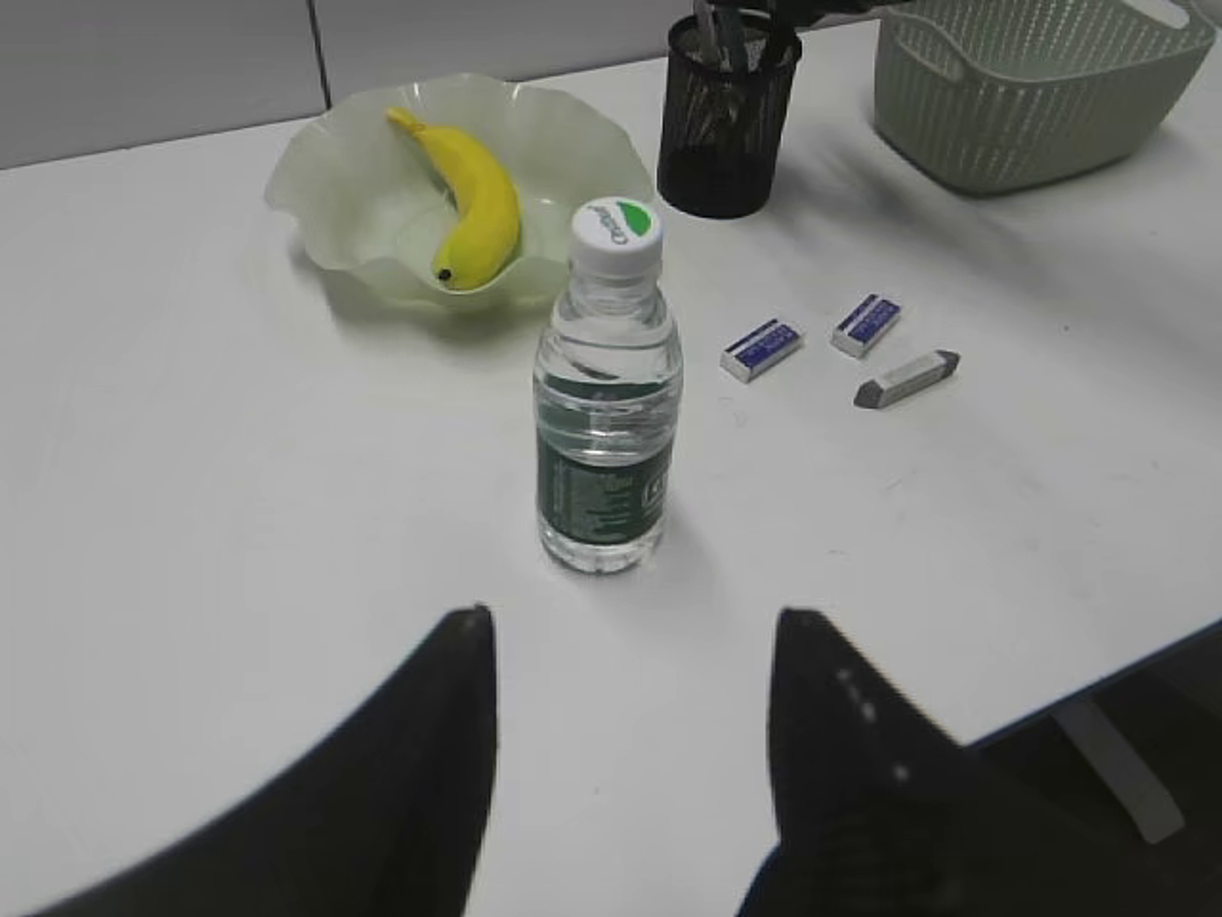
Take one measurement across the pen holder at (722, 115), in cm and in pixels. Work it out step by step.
Real span: about 7.4 cm
Edges: (664, 111), (784, 121)
Apparent span = sqrt((784 - 664)^2 + (121 - 111)^2) = 120 px
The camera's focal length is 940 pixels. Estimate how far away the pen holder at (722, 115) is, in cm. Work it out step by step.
Distance = focal length * real span / apparent span = 940 * 7.4 / 120 = 58.0 cm
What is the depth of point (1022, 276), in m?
0.585
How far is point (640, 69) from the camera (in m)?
0.750
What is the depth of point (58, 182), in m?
0.608
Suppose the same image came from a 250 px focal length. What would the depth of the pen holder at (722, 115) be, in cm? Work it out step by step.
Distance = focal length * real span / apparent span = 250 * 7.4 / 120 = 15.4 cm
